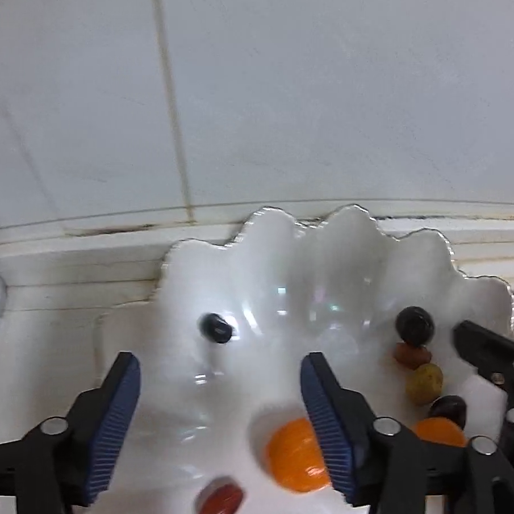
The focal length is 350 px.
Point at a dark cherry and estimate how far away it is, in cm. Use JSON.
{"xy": [414, 324], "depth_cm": 20.9}
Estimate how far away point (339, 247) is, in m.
0.234
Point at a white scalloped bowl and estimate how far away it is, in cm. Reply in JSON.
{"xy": [314, 247], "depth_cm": 23.4}
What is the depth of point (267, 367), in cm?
22.5
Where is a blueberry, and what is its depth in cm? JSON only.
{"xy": [216, 327], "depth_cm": 22.0}
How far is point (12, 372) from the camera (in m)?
0.240
